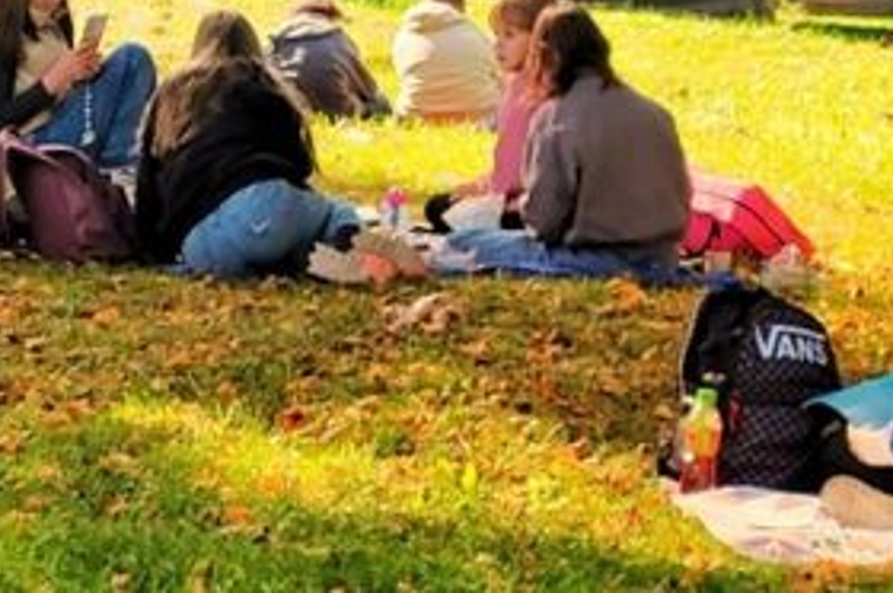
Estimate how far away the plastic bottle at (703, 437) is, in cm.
844.5
